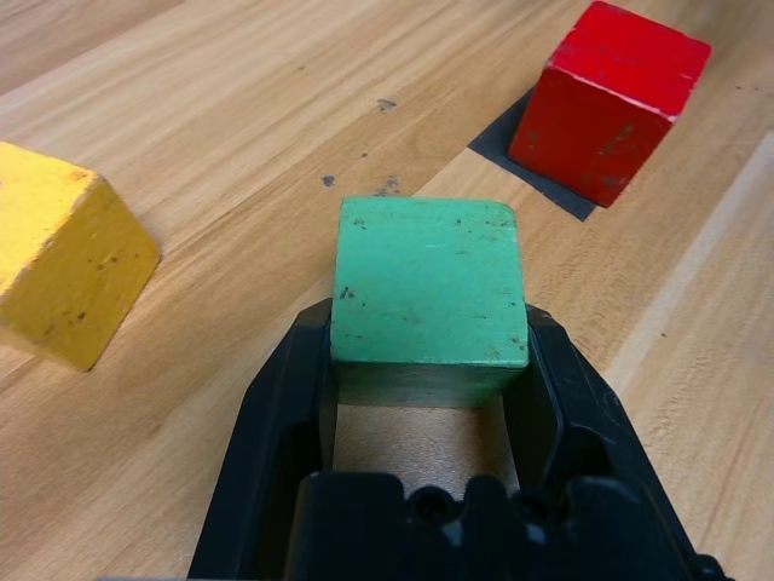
[request] Edge to edge, how wide is the green cube at (429,297) (centimetres)? Leave out the unit.
[reply] 3.8
[request] How far from the camera would you say the green cube at (429,297) is (centimetres)? Leave out the unit.
[reply] 9.4
